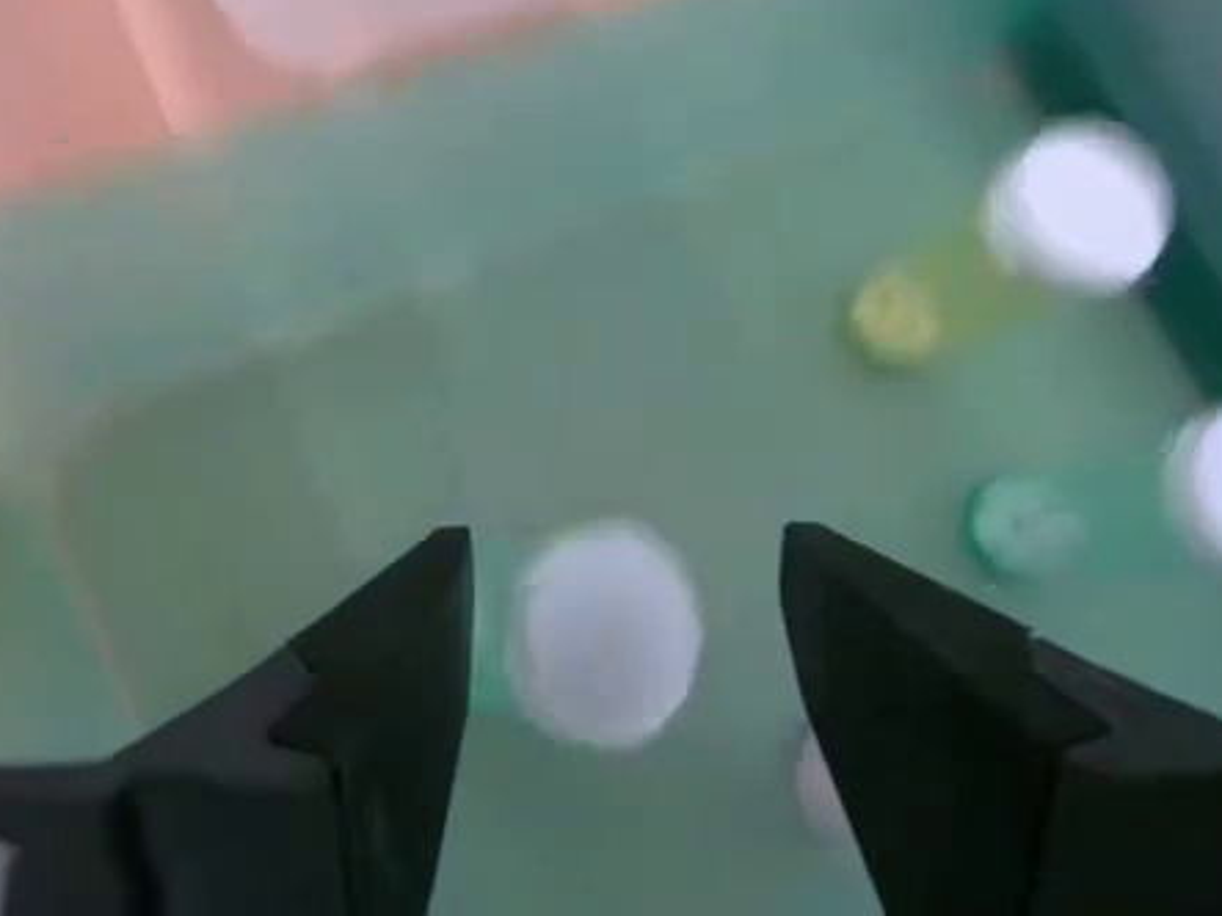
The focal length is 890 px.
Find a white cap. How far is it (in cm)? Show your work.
Pixel: (1079, 202)
Opposite edges: (999, 170), (1165, 237)
Size in the image = √((1165 - 999)² + (237 - 170)²) = 179 px
Real size ≈ 2.9 cm
Distance from the camera = focal length × real size / size in the image = 890 × 2.9 / 179 = 14.4 cm
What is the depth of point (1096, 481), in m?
0.207
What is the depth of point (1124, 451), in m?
0.210
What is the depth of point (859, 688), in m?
0.086
